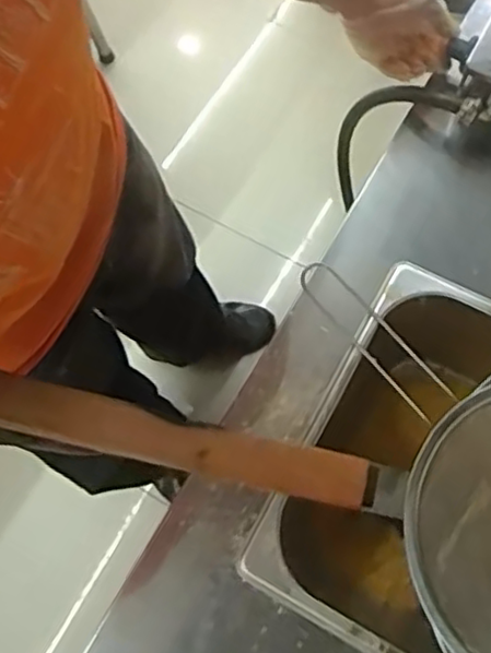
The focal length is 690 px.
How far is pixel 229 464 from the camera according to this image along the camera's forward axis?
0.493 metres

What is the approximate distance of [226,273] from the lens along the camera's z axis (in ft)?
5.335

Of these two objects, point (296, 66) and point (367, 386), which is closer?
point (367, 386)

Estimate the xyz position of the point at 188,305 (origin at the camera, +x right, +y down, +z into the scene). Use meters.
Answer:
(-0.108, -0.047, 1.384)

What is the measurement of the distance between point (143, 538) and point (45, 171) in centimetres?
139.5

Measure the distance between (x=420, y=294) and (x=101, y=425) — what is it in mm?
259

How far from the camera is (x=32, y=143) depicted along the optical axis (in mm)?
384

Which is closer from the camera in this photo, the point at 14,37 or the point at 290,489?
the point at 14,37

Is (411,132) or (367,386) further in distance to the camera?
(411,132)

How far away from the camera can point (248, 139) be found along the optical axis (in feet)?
5.652

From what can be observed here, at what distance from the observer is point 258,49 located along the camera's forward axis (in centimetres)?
179.1

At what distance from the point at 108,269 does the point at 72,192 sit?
1.422 feet

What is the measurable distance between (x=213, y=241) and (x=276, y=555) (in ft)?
3.956

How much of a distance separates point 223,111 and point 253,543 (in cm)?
143.2

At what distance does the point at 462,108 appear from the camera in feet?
2.281

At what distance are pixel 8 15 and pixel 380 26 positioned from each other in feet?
1.702

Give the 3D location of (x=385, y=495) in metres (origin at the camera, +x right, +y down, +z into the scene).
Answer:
(0.104, 0.122, 0.513)

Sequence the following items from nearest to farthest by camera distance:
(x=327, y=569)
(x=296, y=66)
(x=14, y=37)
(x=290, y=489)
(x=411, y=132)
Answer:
(x=14, y=37), (x=290, y=489), (x=327, y=569), (x=411, y=132), (x=296, y=66)

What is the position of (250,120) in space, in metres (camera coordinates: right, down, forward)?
(0.015, -0.534, 1.737)

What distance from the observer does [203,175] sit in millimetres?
1704

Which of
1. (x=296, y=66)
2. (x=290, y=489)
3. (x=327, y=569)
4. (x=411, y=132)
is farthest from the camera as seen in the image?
(x=296, y=66)

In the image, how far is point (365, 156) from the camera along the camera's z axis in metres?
1.538

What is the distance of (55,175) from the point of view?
1.394ft
